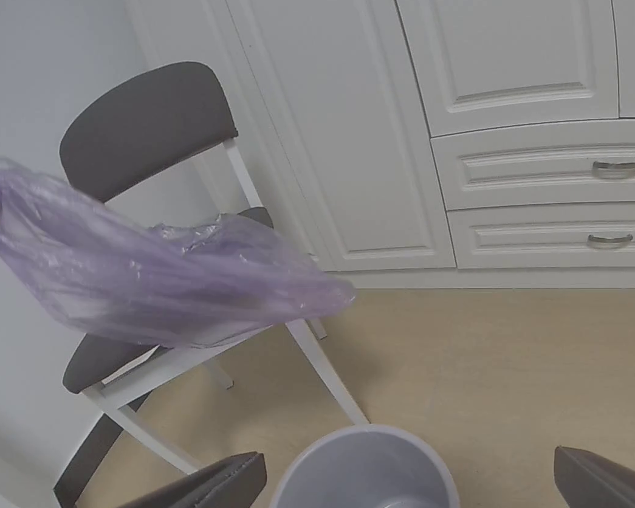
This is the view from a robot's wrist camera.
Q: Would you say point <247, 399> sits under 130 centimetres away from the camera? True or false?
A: True
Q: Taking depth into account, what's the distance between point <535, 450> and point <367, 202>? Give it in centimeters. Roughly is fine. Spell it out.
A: Seventy centimetres
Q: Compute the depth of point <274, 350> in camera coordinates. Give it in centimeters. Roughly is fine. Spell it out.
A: Ninety-eight centimetres
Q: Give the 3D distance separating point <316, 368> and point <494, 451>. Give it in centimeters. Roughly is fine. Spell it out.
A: Thirty-six centimetres
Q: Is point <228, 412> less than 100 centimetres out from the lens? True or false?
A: True
